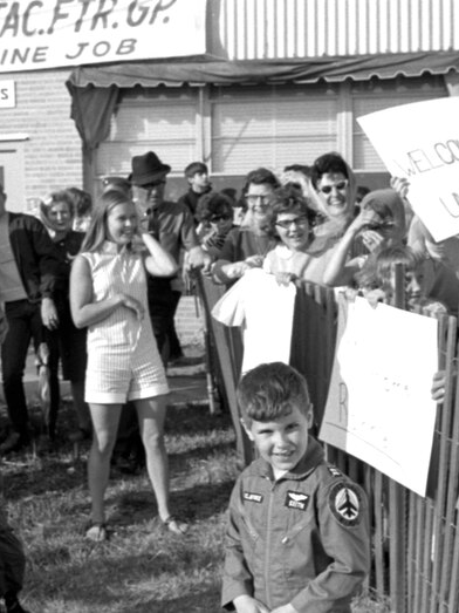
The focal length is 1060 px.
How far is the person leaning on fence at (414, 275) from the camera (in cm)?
423.4
